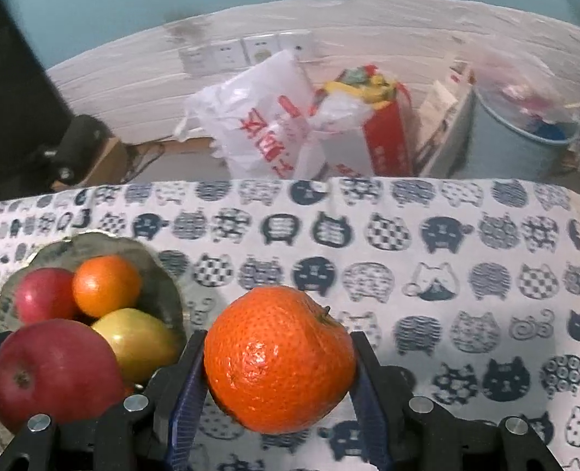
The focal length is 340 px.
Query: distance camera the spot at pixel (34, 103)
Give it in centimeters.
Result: That's 77.2cm.
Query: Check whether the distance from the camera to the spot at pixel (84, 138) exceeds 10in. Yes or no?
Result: yes
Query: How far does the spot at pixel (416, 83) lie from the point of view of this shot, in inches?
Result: The depth is 27.5in.
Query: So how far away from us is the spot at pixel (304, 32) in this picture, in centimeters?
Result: About 65.6cm.
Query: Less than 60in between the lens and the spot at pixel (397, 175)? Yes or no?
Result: yes
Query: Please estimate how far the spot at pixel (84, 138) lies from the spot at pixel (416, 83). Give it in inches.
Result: About 37.6in apart.
